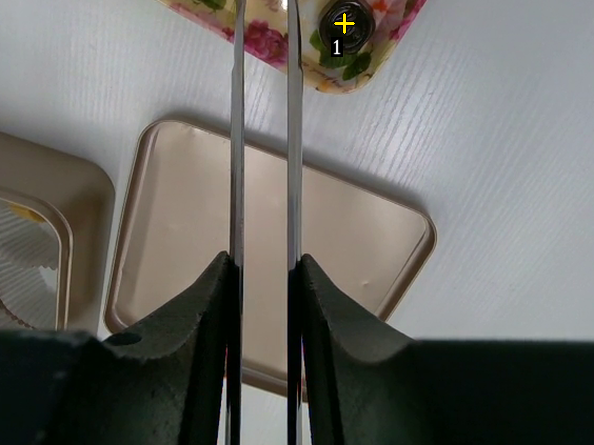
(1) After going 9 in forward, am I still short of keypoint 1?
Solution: no
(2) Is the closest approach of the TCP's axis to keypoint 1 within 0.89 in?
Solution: no
